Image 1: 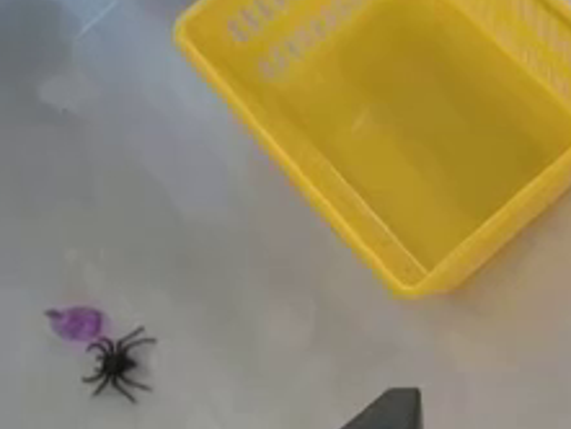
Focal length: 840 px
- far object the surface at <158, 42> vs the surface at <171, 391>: The surface at <158, 42>.
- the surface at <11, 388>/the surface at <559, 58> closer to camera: The surface at <559, 58>.
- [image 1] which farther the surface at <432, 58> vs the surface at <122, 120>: The surface at <122, 120>.
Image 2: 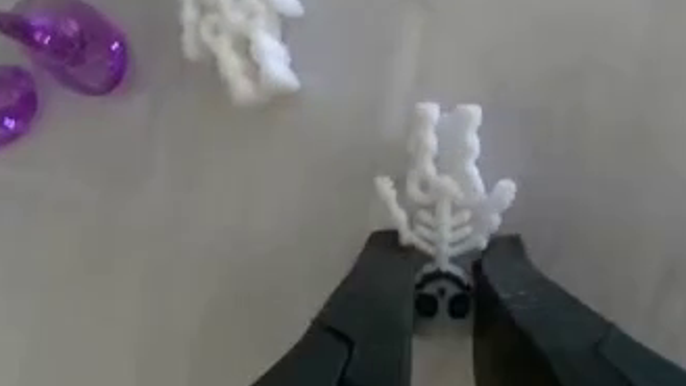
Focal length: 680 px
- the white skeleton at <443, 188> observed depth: 9.8 centimeters.
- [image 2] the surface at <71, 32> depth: 11.3 centimeters.
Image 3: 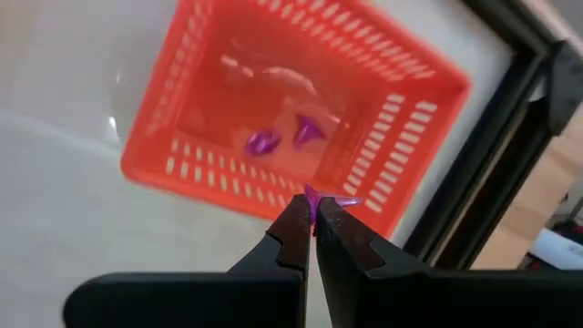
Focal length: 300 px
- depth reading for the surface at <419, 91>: 18.6 centimeters.
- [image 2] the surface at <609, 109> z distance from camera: 9.6 centimeters.
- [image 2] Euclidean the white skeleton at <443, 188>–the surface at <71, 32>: 6.6 centimeters.
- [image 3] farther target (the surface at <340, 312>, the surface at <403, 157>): The surface at <403, 157>.
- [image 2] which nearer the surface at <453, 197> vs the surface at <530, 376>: The surface at <530, 376>.
